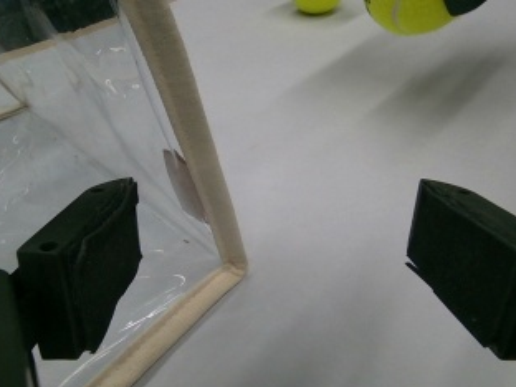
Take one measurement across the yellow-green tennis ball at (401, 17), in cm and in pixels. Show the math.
Physical span ≈ 4.5 cm
Edges: (372, 17), (453, 17)
Apparent span = 453 − 372 = 81 px
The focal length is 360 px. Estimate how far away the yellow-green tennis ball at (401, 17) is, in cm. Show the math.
Depth = focal length × physical span / apparent span = 360 × 4.5 / 81 = 20.0 cm
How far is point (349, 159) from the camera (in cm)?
21.6
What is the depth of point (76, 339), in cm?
7.2
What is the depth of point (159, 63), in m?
0.100
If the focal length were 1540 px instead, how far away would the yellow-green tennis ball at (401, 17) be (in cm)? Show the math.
Depth = focal length × physical span / apparent span = 1540 × 4.5 / 81 = 85.6 cm
